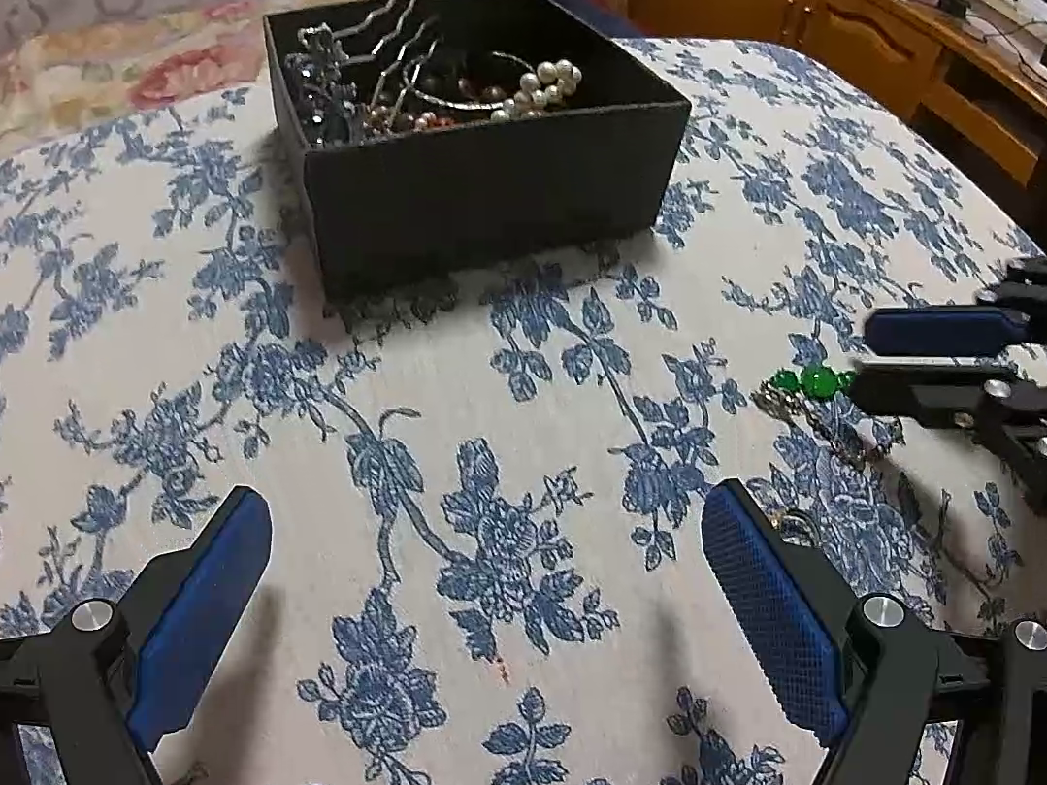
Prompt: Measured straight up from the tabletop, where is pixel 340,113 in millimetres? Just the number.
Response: 37

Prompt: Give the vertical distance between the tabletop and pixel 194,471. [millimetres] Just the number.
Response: 0

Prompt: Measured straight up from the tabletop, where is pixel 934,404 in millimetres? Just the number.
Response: 34

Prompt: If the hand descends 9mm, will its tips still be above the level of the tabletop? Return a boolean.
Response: true

